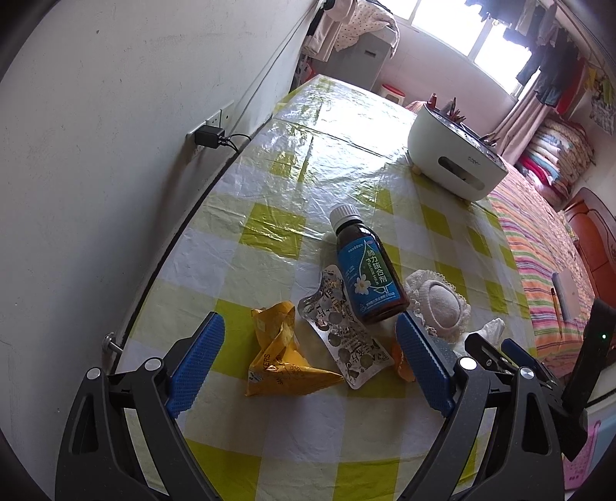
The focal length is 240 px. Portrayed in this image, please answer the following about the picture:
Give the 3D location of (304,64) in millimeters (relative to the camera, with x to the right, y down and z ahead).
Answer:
(-37, -1425, 1374)

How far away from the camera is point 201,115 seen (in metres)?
0.473

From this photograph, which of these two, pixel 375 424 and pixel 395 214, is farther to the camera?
pixel 395 214

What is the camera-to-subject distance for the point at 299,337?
0.578 ft

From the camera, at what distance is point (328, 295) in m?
0.191

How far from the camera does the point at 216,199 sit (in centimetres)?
22.8

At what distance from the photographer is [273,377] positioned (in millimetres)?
119

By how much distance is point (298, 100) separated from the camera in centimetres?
45.0

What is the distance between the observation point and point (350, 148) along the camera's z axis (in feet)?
1.227

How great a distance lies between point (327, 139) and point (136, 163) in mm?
343

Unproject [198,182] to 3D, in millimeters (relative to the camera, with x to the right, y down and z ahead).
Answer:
(-324, -209, 622)

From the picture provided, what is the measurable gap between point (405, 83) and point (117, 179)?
2648 millimetres

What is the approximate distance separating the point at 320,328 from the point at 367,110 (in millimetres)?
594

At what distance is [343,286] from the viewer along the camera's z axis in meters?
0.198

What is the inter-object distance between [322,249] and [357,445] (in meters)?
0.180

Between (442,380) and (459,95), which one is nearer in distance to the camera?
(442,380)

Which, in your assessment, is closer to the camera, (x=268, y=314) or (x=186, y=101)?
(x=268, y=314)

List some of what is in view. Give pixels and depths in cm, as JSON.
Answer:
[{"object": "brown bottle", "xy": [365, 265], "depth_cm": 18.6}, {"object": "yellow wrapper", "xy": [285, 354], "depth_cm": 12.4}, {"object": "black plug", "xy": [209, 137], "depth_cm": 48.6}, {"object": "foil blister pack", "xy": [343, 331], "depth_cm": 18.2}]
